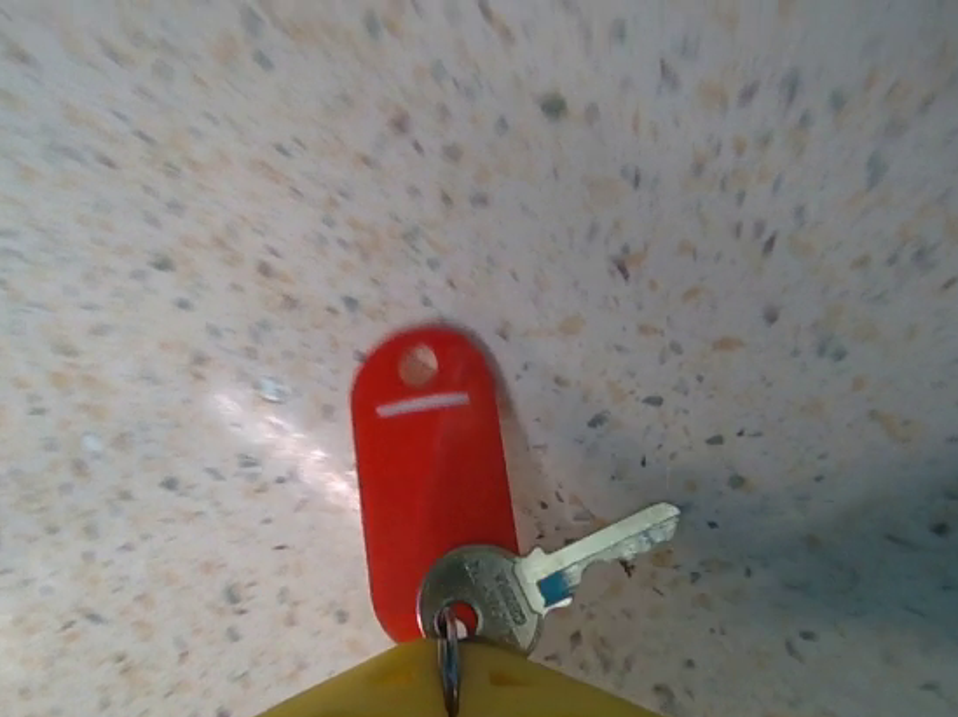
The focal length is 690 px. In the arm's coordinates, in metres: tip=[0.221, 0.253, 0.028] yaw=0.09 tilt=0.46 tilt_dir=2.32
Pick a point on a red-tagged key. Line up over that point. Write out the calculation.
Red-tagged key: pixel (557, 562)
Where the gripper would land: (486, 630)
Error right in the image: about 0.012 m
Error up in the image: about 0.013 m
Image right, in the arm's axes = (cos(yaw), sin(yaw)) = (cos(0.09), sin(0.09)) = (0.996, 0.090)
Image up, in the arm's axes = (-sin(yaw), cos(yaw)) = (-0.090, 0.996)
Move = error right * image right + error up * image up = 0.012 * (0.996, 0.090) + 0.013 * (-0.090, 0.996) = (0.011, 0.014) m
Target = tip + move = (0.221, 0.253) + (0.011, 0.014) = (0.232, 0.267) m
Length of the move = sqrt(0.011^2 + 0.014^2) = 0.018 m
Already lined up (within 0.02 m)? 0.018 < 0.02, so yes
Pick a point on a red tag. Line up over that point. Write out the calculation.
Red tag: pixel (428, 457)
Where the gripper would land: (486, 630)
Error right in the image: about -0.006 m
Error up in the image: about 0.030 m
Image right, in the arm's axes = (cos(yaw), sin(yaw)) = (cos(0.09), sin(0.09)) = (0.996, 0.090)
Image up, in the arm's axes = (-sin(yaw), cos(yaw)) = (-0.090, 0.996)
Move = error right * image right + error up * image up = -0.006 * (0.996, 0.090) + 0.030 * (-0.090, 0.996) = (-0.009, 0.029) m
Target = tip + move = (0.221, 0.253) + (-0.009, 0.029) = (0.212, 0.282) m
Length of the move = sqrt((-0.009)^2 + 0.029^2) = 0.030 m
Already lined up (within 0.02 m)? 0.030 >= 0.02, so no
